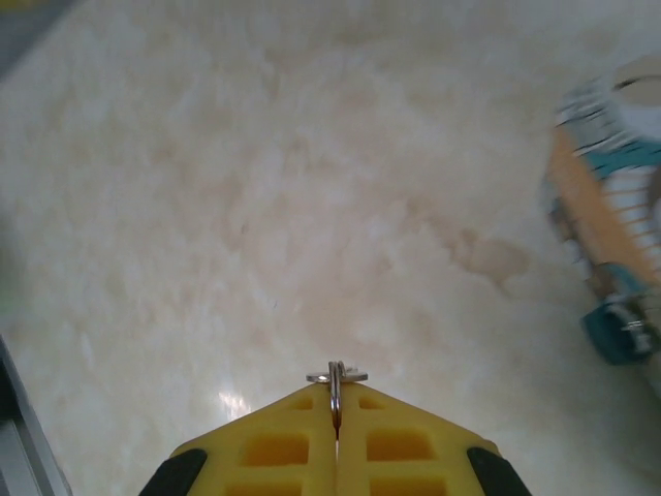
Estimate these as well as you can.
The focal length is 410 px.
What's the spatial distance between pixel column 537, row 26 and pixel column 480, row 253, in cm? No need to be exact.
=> 15 centimetres
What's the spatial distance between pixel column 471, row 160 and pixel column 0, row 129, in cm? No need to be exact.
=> 46 centimetres
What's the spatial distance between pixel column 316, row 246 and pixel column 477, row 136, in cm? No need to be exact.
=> 12 centimetres
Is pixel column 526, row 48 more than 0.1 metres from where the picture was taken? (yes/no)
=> yes
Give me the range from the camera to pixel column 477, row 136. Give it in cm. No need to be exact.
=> 24 centimetres
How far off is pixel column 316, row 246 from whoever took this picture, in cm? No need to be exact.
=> 25 centimetres
